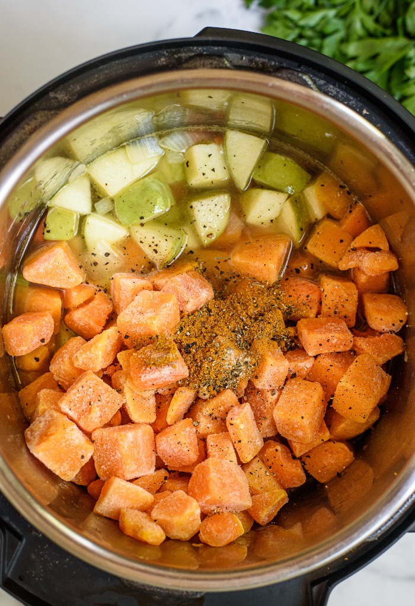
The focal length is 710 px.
Judging from the image, the ground spice mound seen at (231, 336) is about 69 mm long.
To fit around the frozen squash cube seen at (58, 443), the fingers should spread 32 mm.
A gripper closing on the green apple chunk seen at (242, 155) needs an opening of about 19 mm.
